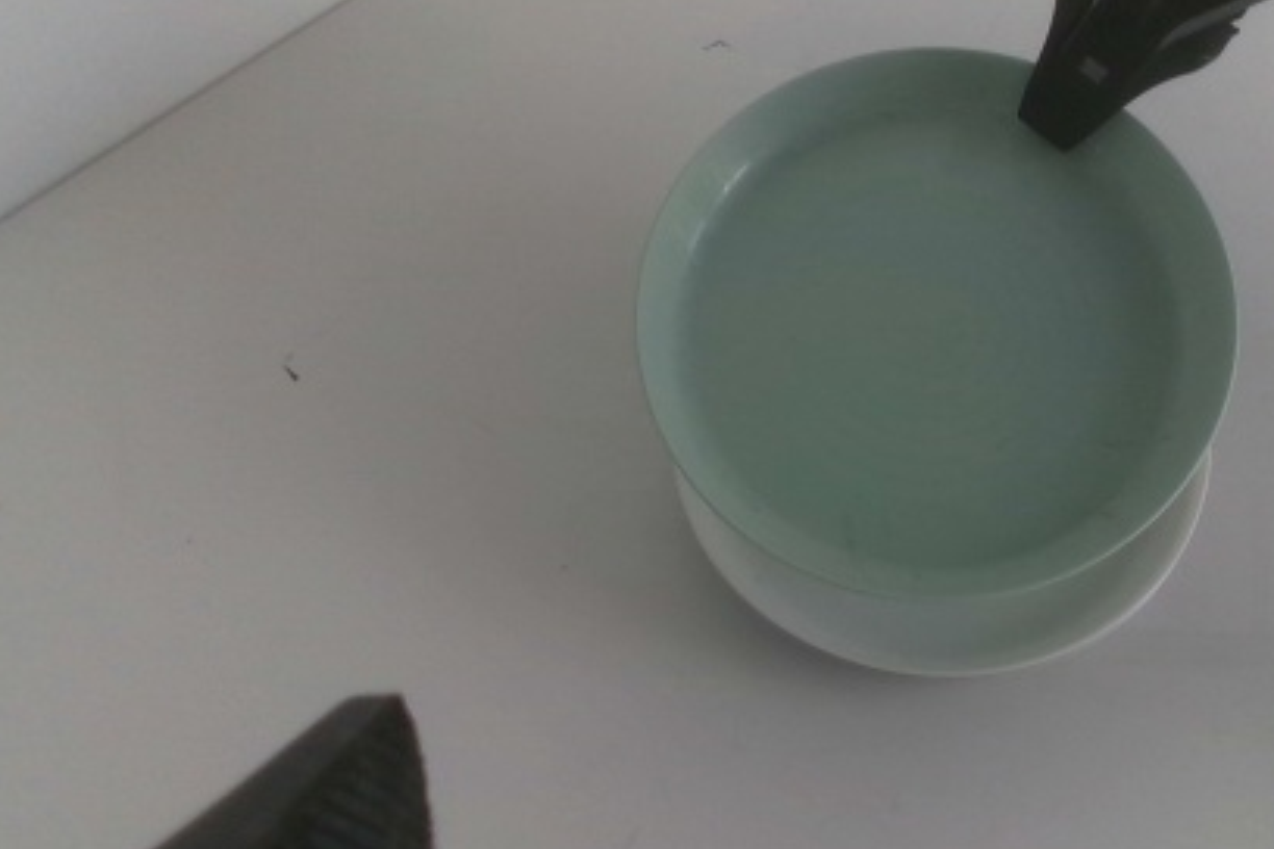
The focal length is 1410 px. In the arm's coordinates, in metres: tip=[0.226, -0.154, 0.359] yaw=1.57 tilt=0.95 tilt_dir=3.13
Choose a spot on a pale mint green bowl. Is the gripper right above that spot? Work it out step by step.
Pale mint green bowl: at (935, 335)
Spot straight below the gripper: below the image
Offset right in the image: about 0.036 m
Offset up in the image: about 0.228 m
Image right, in the arm's axes = (cos(yaw), sin(yaw)) = (cos(1.57), sin(1.57)) = (0.001, 1.000)
Image up, in the arm's axes = (-sin(yaw), cos(yaw)) = (-1.000, 0.001)
Move = offset right * image right + offset up * image up = 0.036 * (0.001, 1.000) + 0.228 * (-1.000, 0.001) = (-0.228, 0.036) m
New position = tip + move = (0.226, -0.154) + (-0.228, 0.036) = (-0.002, -0.118) m
Distance to move = sqrt((-0.228)^2 + 0.036^2) = 0.231 m
Lined up (within 0.02 m)? 0.231 >= 0.02, so no
